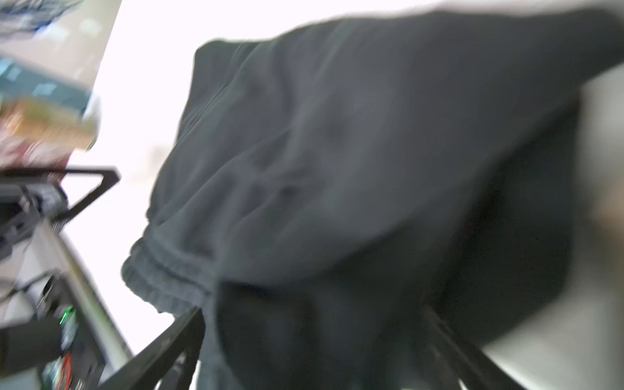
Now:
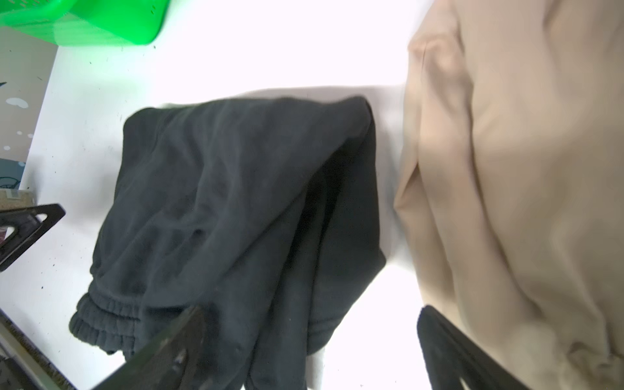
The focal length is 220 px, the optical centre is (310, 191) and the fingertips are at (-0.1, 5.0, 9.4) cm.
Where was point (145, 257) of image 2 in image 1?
[214, 211]
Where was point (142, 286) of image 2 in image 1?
[207, 246]
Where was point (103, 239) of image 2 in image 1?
[163, 181]
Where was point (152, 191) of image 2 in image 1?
[227, 132]
